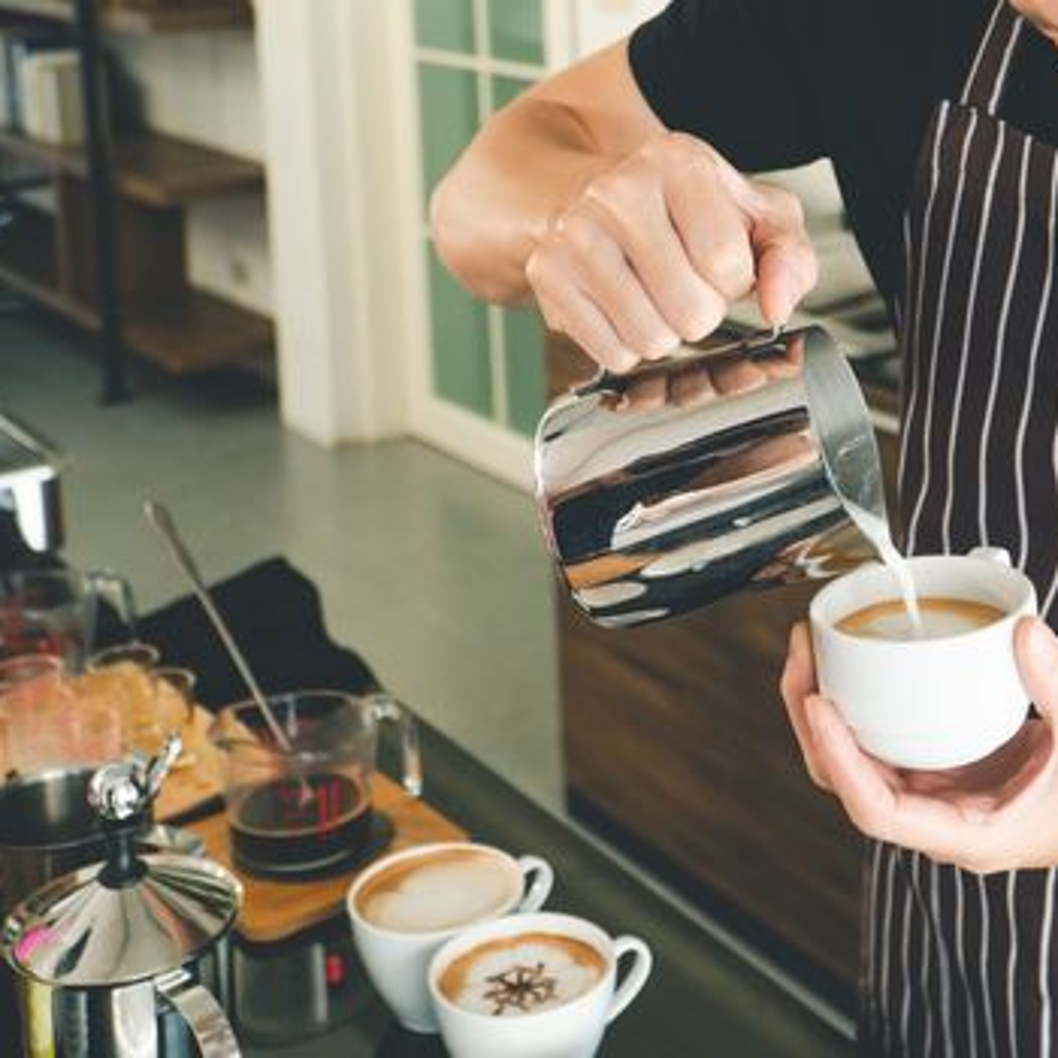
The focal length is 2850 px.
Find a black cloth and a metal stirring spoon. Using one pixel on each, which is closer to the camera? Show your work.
Black cloth: at (261, 636), depth ~ 155.2 cm
Metal stirring spoon: at (213, 615), depth ~ 134.0 cm
Compare the depths: 134.0 < 155.2
Closer to the camera: metal stirring spoon
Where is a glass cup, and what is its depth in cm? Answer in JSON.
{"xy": [306, 778], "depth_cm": 130.2}
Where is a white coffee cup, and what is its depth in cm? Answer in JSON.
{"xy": [926, 669], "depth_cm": 100.9}
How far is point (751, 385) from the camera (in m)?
1.08
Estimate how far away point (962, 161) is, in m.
1.25
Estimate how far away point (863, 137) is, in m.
1.32
